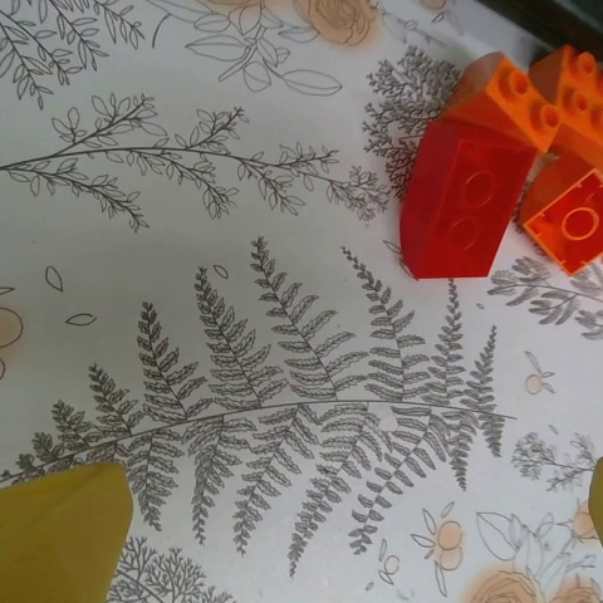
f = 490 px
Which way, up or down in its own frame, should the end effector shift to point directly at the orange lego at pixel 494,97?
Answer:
In gripper coordinates, pointing straight at the orange lego at pixel 494,97 requires the gripper to move up.
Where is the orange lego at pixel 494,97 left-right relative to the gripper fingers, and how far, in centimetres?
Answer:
4.4 cm right to line up with the orange lego at pixel 494,97.
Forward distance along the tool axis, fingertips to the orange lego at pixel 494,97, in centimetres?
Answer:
Approx. 10.2 cm.
